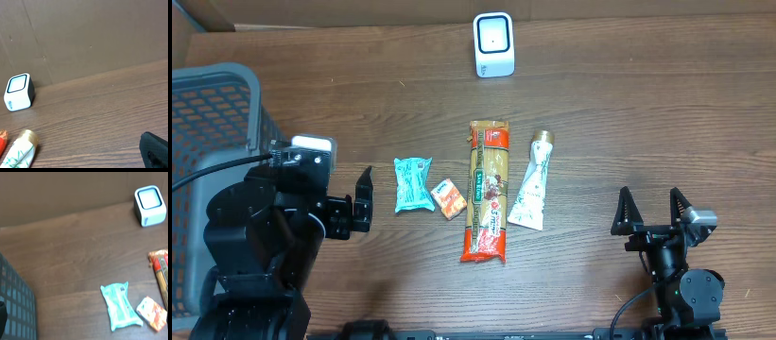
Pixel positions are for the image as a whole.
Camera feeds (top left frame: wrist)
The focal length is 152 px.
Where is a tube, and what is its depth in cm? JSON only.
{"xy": [21, 152], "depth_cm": 29.3}
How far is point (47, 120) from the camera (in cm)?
43.8
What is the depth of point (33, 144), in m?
0.32
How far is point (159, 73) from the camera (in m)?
0.49
